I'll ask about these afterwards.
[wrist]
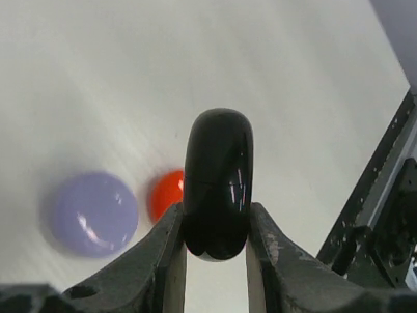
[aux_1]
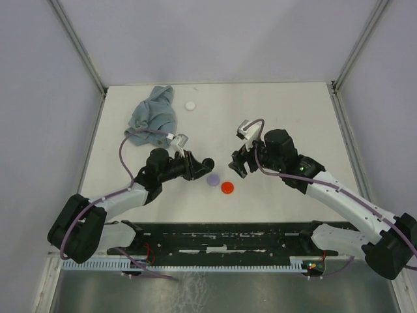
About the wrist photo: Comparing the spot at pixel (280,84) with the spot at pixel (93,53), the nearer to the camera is the spot at pixel (93,53).
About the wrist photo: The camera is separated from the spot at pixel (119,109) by 269mm.
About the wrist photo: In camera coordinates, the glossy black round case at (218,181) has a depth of 111mm.
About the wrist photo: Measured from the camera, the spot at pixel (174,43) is 317mm away.
